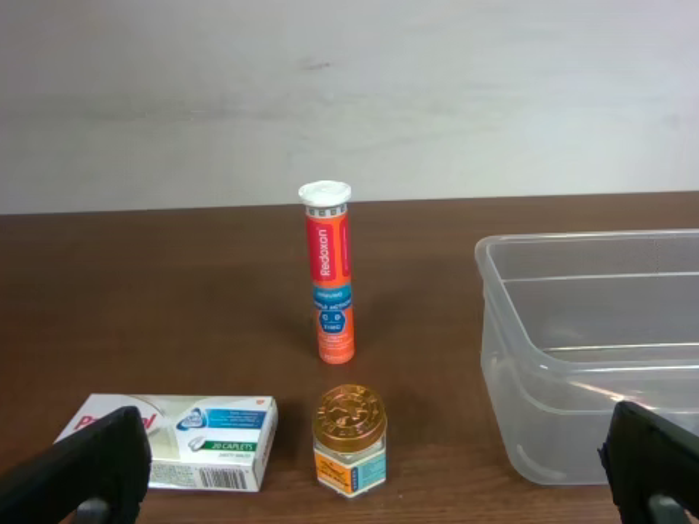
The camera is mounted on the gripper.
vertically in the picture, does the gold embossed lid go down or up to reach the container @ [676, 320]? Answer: up
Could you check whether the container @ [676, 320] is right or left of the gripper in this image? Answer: right
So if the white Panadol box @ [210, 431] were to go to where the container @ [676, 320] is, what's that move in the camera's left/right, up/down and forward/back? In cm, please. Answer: 32.0 right, then 5.2 up, then 8.8 forward
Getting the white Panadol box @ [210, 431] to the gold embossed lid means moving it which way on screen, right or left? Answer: right
